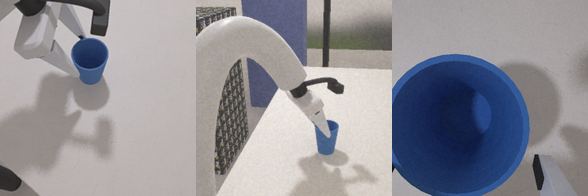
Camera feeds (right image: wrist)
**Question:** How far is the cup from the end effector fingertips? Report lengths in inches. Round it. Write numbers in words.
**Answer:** three inches

